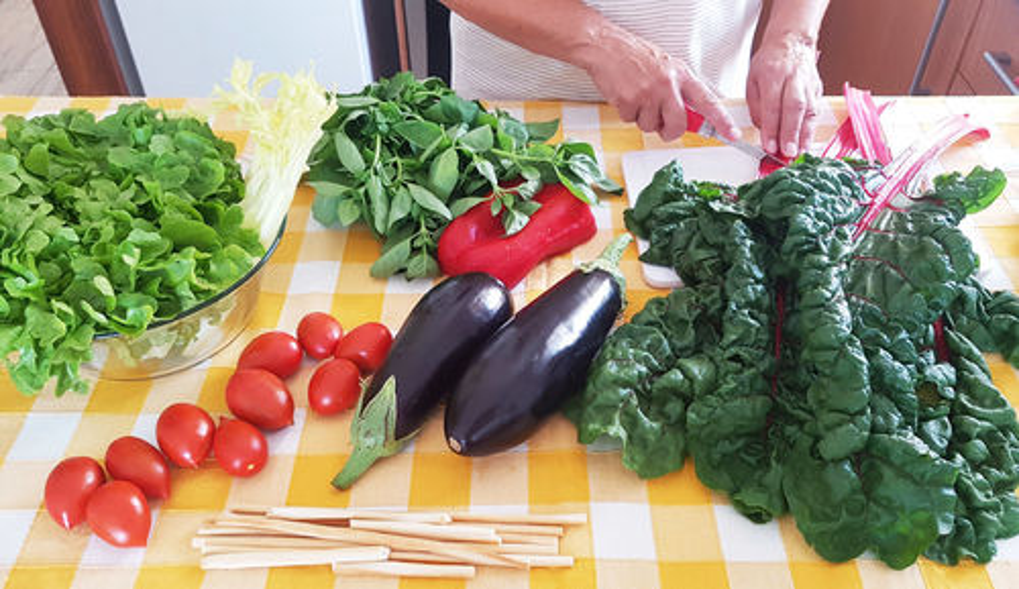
### how wide is the purple eggplant @ x=537, y=359, more than 5 inches? Write 1 for yes and 0 for no.
0

### how wide is the red bell pepper @ x=518, y=247, more than 1 inch? Write 1 for yes and 0 for no.
1

### i need the depth for the knife @ x=712, y=131
Give it in inches. Answer in a sentence.
It's roughly 49.4 inches from the lens.

### How far does the camera sit from the purple eggplant @ x=537, y=359, in inches? Answer in a sentence.
Its depth is about 39.4 inches.

